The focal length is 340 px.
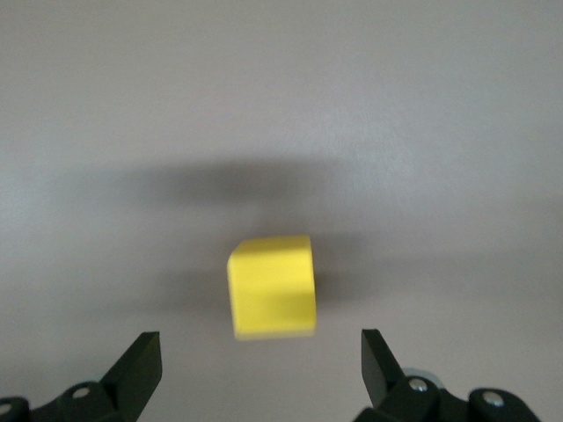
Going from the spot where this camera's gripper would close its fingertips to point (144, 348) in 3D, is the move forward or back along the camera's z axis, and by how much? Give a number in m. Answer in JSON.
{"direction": "back", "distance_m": 0.031}

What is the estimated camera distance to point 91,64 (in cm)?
24.4

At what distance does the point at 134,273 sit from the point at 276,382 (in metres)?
0.14

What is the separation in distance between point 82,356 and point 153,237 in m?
0.12

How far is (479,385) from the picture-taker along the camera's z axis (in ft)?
0.83

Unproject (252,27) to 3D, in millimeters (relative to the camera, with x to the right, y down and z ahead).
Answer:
(-21, -128, 234)

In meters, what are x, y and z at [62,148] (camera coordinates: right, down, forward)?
(-0.165, -0.048, 0.252)

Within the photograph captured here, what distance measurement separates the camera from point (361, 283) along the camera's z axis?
9.86 inches

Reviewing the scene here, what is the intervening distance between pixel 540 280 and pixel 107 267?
12.64 inches

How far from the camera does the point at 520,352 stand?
0.819 feet

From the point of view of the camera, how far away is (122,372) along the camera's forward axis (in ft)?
0.38

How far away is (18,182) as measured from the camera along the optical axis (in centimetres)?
25.8

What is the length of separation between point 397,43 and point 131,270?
0.830ft

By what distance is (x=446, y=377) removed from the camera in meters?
0.26

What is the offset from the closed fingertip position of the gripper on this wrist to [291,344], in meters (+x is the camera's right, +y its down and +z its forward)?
(0.017, 0.041, 0.096)

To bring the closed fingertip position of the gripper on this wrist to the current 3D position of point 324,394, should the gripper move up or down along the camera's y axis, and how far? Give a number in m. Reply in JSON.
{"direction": "down", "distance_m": 0.082}

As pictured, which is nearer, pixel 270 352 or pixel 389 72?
pixel 389 72

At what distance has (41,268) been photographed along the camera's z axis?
0.868ft

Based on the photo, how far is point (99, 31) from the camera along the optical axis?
0.24m

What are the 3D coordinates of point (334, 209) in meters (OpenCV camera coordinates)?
(0.037, -0.002, 0.245)

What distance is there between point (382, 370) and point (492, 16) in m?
0.24

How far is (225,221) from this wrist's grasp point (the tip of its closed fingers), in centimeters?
10.7

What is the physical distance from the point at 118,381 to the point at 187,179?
159 millimetres

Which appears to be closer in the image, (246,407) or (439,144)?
(439,144)
